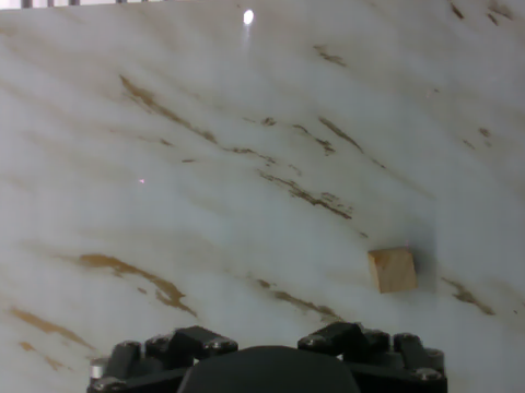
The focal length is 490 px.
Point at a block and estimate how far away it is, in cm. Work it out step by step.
Location: (394, 271)
Edge pixels: (389, 248), (396, 291)
Span in the image = sqrt((396 - 389)^2 + (291 - 248)^2) = 44 px
True span: about 3.5 cm
Depth = focal length * true span / span in the image = 490 * 3.5 / 44 = 39.0 cm
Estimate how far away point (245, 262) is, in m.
0.421
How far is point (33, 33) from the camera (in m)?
0.413
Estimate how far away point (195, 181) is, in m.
0.419
